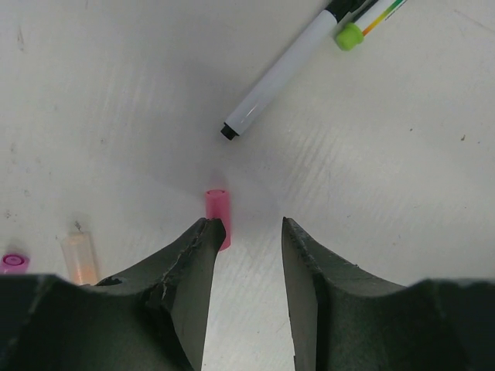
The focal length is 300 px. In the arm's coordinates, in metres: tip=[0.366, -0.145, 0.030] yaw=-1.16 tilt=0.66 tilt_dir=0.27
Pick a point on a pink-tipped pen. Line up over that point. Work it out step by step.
Pink-tipped pen: at (217, 197)
Where the gripper would land: (245, 216)
Offset right in the picture: about -0.015 m
Offset up in the picture: about 0.013 m
Picture right, in the arm's axes = (cos(yaw), sin(yaw)) = (cos(-1.16), sin(-1.16)) = (0.399, -0.917)
Picture up, in the arm's axes = (-sin(yaw), cos(yaw)) = (0.917, 0.399)
Move = offset right * picture right + offset up * picture up = -0.015 * (0.399, -0.917) + 0.013 * (0.917, 0.399) = (0.006, 0.019) m
New position = tip + move = (0.366, -0.145) + (0.006, 0.019) = (0.372, -0.126) m
Length of the move = sqrt(0.006^2 + 0.019^2) = 0.01992 m
Already lined up (within 0.02 m)? 0.01992 < 0.02, so yes
